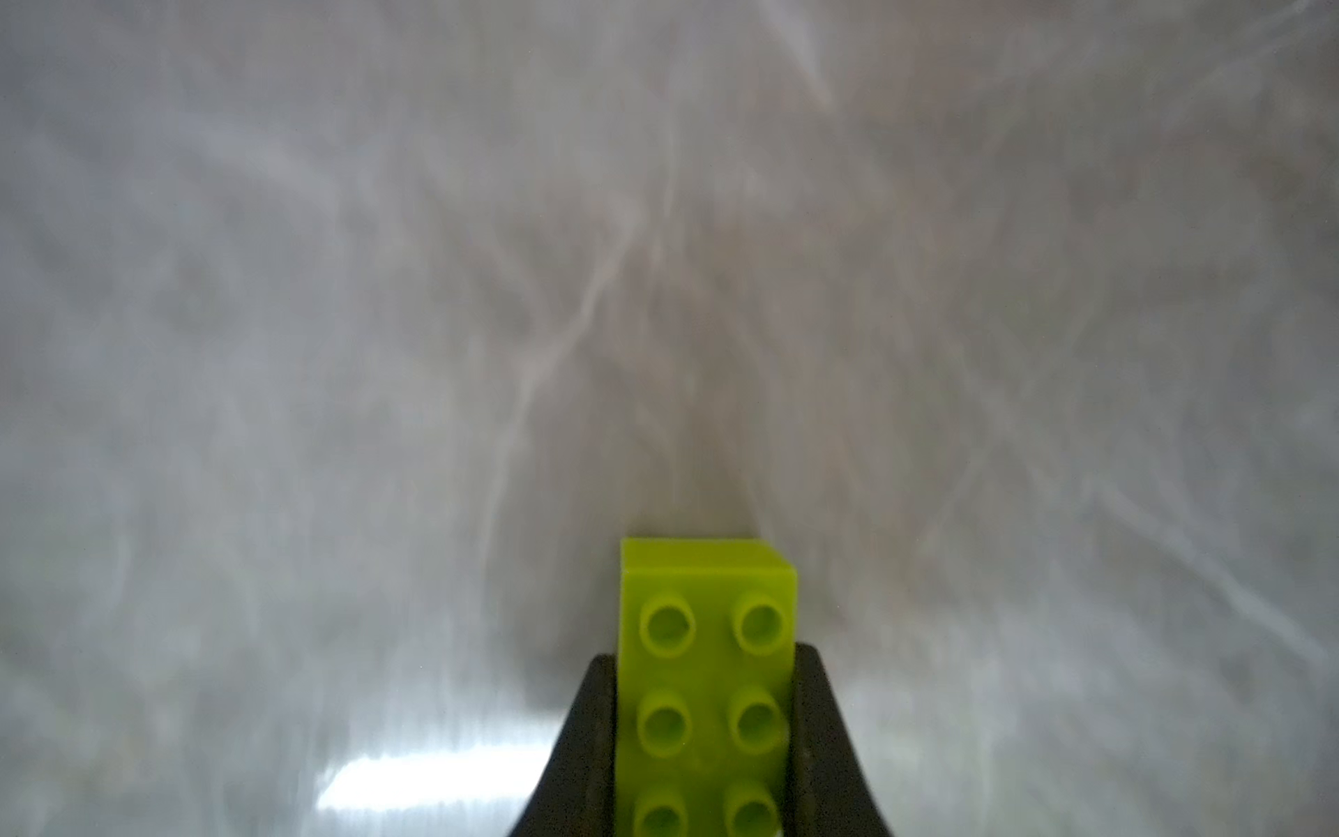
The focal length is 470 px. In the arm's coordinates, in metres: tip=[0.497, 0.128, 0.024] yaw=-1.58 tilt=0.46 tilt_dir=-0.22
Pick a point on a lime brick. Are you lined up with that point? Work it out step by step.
Lime brick: pixel (707, 637)
Where the gripper would land: (669, 684)
Gap right in the image ~ 0.005 m
Gap up in the image ~ 0.016 m
Image right, in the arm's axes = (cos(yaw), sin(yaw)) = (cos(-1.58), sin(-1.58)) = (-0.009, -1.000)
Image up, in the arm's axes = (-sin(yaw), cos(yaw)) = (1.000, -0.009)
Move = gap right * image right + gap up * image up = 0.005 * (-0.009, -1.000) + 0.016 * (1.000, -0.009) = (0.016, -0.005) m
New position = tip + move = (0.497, 0.128) + (0.016, -0.005) = (0.513, 0.123) m
Distance to move = sqrt(0.016**2 + (-0.005)**2) = 0.017 m
Lined up (within 0.02 m)? 0.017 < 0.02, so yes
